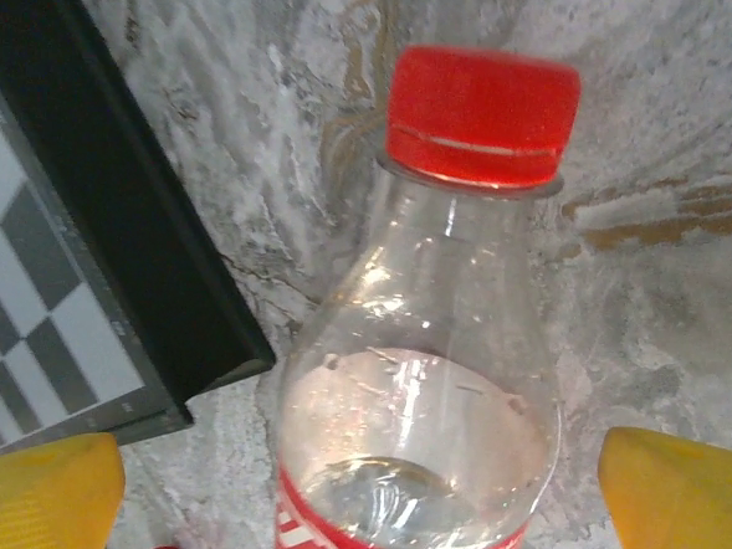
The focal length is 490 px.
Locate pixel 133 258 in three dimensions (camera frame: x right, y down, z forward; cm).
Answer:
(-7.9, -0.5, 16.3)

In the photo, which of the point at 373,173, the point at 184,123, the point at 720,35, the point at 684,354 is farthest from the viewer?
the point at 184,123

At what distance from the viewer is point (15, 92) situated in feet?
0.499

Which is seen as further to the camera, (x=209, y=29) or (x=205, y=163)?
(x=205, y=163)

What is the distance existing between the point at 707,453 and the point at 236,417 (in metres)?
0.180

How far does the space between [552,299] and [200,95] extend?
0.126 m

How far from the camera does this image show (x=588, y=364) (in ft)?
0.395

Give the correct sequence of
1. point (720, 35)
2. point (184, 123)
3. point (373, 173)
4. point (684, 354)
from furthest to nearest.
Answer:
point (184, 123), point (373, 173), point (684, 354), point (720, 35)

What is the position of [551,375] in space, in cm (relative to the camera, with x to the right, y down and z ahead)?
(4.6, 2.5, 12.2)

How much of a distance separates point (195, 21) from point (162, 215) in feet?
0.215

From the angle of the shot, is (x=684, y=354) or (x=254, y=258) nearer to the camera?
(x=684, y=354)

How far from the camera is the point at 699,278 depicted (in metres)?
0.101

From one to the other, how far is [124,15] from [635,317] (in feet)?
0.605

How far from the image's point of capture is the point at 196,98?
0.160 metres

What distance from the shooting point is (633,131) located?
0.098 meters

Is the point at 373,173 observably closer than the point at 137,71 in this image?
Yes

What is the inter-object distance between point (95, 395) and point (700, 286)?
20.3cm

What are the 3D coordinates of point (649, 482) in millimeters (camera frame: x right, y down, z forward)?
(47, 34, 80)

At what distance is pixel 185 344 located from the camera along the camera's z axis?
164mm

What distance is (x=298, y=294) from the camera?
16.7cm

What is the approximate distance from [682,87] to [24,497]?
13.0 cm

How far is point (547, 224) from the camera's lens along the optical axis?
0.114 meters

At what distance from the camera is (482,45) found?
0.108 m
